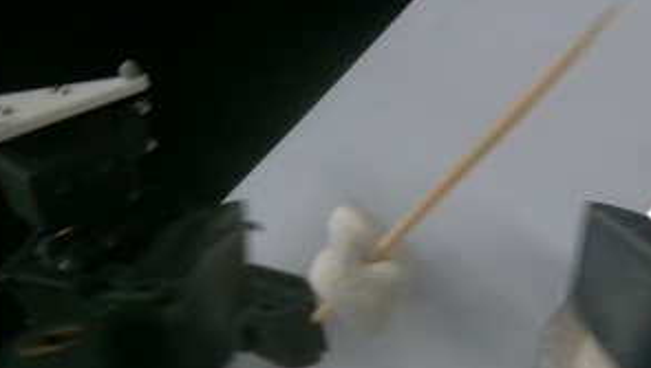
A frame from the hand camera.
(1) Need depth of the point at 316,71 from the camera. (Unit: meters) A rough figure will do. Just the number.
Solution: 0.90
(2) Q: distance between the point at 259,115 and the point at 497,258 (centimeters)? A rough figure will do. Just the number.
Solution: 75
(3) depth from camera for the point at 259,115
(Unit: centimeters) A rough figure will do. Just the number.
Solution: 94
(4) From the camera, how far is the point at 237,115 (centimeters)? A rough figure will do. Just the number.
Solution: 94
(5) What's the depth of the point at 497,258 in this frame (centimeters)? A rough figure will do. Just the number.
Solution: 24
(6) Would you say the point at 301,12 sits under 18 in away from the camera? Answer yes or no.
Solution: No.
